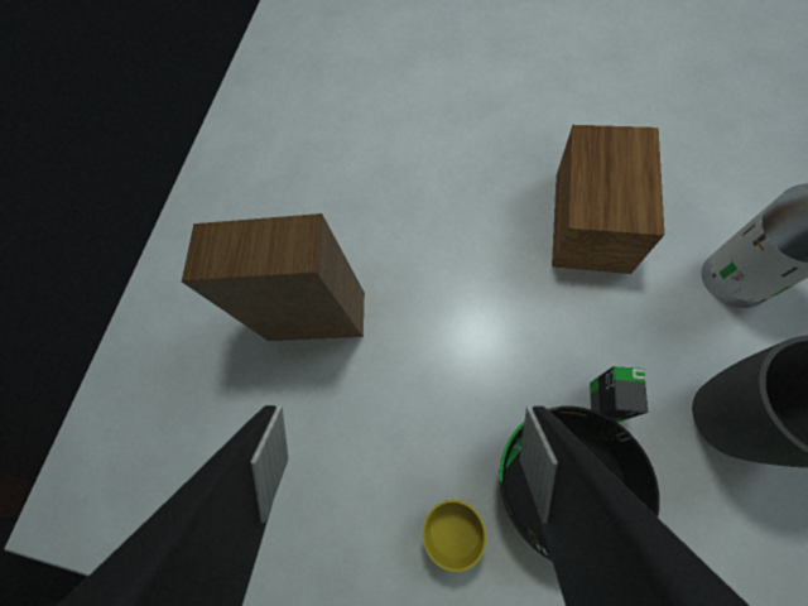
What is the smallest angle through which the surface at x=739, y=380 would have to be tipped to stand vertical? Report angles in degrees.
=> 1
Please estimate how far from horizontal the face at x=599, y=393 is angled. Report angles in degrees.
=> 90
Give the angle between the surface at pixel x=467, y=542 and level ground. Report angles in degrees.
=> 1
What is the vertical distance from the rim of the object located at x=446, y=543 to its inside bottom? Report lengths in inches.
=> 1
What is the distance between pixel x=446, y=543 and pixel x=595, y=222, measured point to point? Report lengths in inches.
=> 11
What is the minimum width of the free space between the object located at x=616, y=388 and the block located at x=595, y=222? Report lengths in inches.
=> 4
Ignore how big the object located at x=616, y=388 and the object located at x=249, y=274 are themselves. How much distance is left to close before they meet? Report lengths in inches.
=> 8
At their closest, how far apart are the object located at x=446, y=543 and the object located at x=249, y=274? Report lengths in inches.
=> 6
